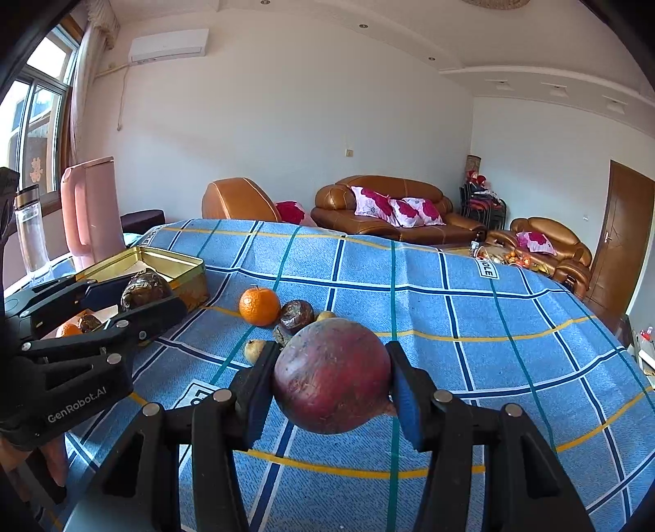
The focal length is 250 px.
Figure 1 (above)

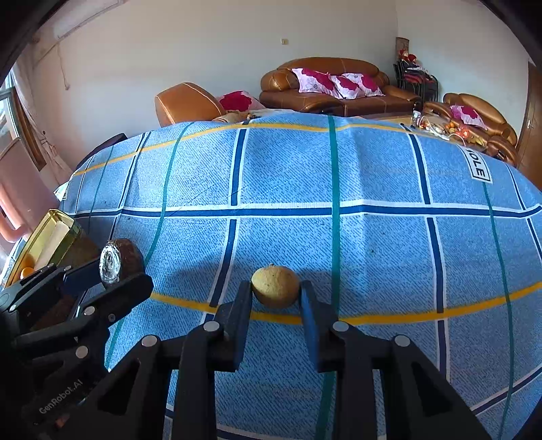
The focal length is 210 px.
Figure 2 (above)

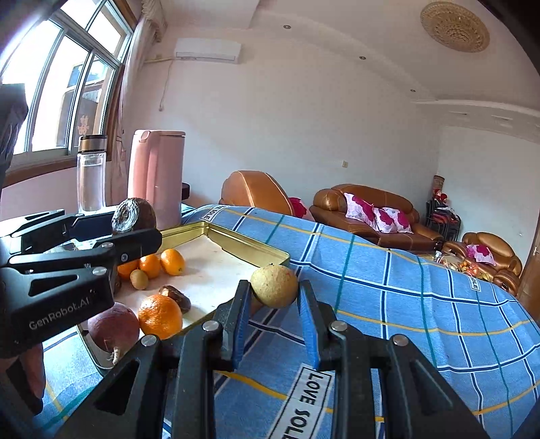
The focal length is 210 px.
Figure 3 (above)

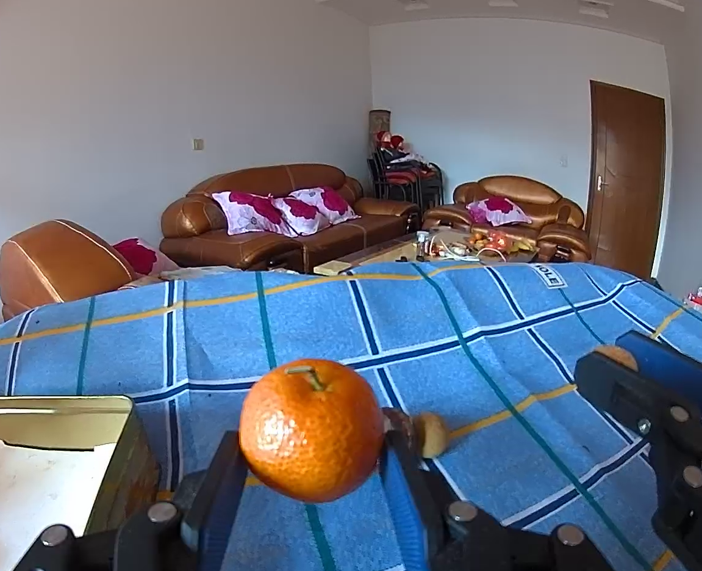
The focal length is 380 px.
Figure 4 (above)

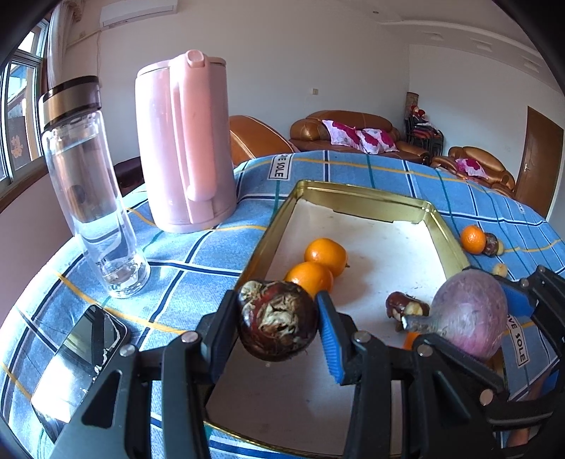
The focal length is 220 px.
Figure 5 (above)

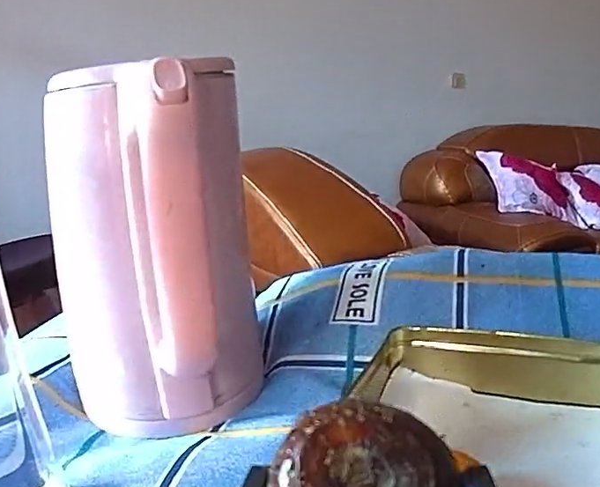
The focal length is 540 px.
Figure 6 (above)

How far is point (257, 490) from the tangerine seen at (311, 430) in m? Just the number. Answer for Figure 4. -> 0.12
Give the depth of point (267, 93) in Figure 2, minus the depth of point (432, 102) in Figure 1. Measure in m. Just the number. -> -0.88
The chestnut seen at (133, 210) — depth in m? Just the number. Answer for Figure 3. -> 0.13
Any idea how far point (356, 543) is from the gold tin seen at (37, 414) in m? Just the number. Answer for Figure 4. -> 0.22
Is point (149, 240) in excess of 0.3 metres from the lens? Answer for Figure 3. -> No.
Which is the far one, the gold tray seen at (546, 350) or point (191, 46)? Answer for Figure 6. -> point (191, 46)
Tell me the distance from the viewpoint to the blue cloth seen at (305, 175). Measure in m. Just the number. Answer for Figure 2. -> 0.15
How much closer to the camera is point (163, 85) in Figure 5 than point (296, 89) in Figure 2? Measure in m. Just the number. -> 1.61
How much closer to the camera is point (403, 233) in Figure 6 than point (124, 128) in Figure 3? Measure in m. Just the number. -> 0.39
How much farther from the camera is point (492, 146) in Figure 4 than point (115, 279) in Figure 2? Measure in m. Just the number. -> 3.64
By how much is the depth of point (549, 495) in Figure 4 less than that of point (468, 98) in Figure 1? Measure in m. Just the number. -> 2.85
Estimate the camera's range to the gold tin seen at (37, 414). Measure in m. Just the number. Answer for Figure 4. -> 0.17
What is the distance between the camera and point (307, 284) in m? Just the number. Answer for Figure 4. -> 0.31
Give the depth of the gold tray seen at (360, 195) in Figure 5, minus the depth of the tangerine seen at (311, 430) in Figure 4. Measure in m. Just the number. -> 0.18
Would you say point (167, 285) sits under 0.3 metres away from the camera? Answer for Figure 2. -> Yes.
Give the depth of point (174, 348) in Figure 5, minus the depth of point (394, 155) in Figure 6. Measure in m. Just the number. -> -2.70
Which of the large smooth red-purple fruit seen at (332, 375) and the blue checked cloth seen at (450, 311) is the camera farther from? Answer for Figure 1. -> blue checked cloth
